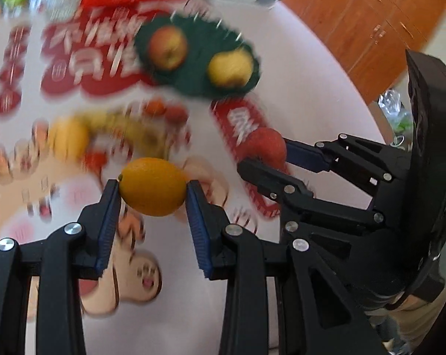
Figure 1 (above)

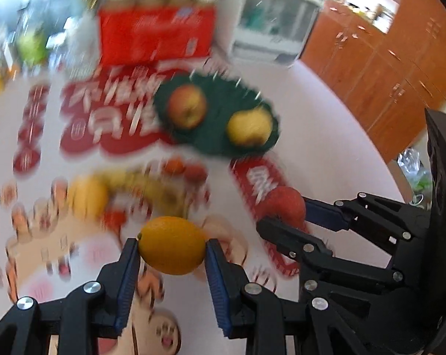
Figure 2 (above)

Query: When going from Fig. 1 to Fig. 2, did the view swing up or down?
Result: Up
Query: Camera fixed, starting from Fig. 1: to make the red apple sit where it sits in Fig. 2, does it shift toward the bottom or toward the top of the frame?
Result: Toward the bottom
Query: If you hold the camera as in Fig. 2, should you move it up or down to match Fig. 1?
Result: Down
